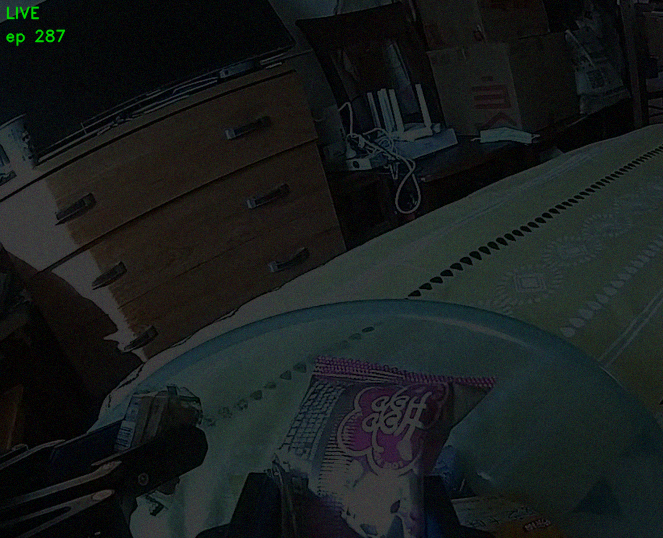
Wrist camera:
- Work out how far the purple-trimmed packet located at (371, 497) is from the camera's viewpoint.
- ~3.9 in
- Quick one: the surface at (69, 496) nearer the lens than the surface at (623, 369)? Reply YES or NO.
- YES
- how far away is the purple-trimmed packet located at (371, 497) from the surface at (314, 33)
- ~63.4 in
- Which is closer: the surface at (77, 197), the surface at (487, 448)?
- the surface at (487, 448)
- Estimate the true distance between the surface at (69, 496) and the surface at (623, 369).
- ~17.5 in
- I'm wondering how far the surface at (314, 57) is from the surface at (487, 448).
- ~57.1 in
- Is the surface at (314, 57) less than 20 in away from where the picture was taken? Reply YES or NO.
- NO
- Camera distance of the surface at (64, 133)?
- ~41.2 in
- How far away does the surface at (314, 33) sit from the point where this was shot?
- ~58.4 in
